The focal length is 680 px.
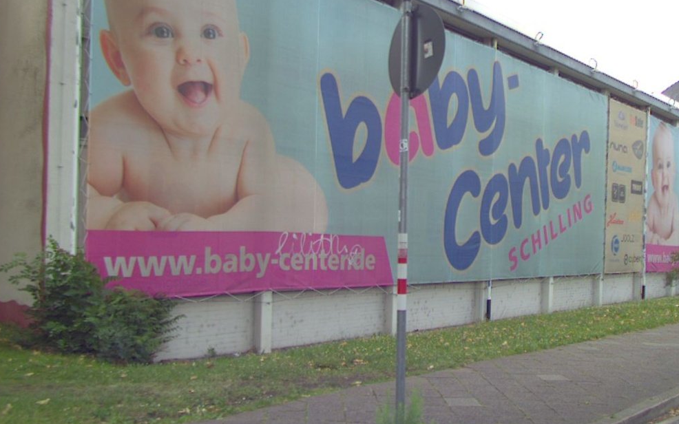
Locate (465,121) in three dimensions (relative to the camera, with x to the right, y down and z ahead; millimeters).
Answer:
(3131, -2164, 16980)

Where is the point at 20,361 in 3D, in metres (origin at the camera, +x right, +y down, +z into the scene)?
(-3.55, 1.60, 7.65)

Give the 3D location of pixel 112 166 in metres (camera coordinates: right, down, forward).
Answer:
(-3.41, -0.64, 10.41)

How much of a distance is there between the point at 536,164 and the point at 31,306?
47.9 ft

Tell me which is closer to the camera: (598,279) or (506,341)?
(506,341)

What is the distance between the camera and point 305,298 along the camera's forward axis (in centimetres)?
1359

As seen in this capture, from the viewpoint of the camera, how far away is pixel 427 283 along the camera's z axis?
16.5 m

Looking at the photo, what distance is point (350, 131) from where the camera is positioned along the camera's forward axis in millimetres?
14116

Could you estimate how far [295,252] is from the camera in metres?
13.1

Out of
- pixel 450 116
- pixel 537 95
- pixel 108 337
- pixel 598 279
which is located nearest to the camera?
pixel 108 337

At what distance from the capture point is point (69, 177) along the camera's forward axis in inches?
379

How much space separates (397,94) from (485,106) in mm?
3607

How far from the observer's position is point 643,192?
25642 mm

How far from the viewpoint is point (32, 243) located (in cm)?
970

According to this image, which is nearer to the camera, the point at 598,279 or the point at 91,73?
the point at 91,73

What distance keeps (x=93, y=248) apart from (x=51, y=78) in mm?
2402

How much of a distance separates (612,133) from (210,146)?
16.8m

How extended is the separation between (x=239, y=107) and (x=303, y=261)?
3.06 meters

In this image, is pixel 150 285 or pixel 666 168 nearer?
pixel 150 285

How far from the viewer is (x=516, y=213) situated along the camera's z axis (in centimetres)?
1877

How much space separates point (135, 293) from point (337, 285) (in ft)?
15.0

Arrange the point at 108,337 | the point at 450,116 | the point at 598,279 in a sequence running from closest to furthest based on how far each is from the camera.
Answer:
1. the point at 108,337
2. the point at 450,116
3. the point at 598,279

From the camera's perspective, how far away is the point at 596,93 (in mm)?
22598
